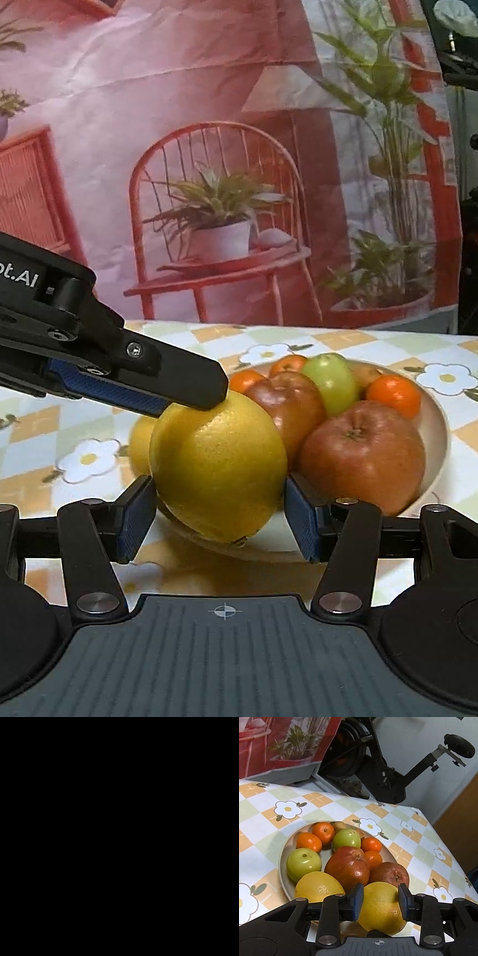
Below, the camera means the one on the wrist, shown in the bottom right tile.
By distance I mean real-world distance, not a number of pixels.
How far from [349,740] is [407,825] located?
0.934m

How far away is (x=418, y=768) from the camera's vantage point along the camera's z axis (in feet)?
3.242

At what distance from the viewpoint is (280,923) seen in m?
0.069

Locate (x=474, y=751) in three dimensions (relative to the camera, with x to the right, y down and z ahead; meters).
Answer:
(0.611, -0.476, 0.738)

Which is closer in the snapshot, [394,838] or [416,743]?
[394,838]

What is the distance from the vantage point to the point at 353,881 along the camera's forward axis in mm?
207

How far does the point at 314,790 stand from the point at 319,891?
1183 millimetres

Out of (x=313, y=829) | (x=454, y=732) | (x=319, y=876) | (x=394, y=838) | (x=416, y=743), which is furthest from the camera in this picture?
(x=416, y=743)

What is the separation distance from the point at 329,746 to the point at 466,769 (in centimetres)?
98.7

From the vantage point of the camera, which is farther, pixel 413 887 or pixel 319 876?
pixel 413 887

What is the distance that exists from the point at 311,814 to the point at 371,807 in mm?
172

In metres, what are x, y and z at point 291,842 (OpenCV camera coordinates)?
(-0.098, 0.008, 0.246)

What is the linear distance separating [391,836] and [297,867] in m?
0.243

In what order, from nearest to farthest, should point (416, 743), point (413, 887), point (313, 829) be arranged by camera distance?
point (313, 829)
point (413, 887)
point (416, 743)

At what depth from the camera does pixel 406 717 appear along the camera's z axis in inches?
43.41

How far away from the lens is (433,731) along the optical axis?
3.448ft

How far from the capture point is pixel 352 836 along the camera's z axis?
0.267 metres

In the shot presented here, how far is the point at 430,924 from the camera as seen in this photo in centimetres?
6.6

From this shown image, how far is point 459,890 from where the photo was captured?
35.4cm

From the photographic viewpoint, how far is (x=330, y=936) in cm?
6.5

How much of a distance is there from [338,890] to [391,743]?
4.436 feet

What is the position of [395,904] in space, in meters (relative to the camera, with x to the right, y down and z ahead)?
(0.032, 0.060, 0.147)

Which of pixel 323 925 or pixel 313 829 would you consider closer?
pixel 323 925
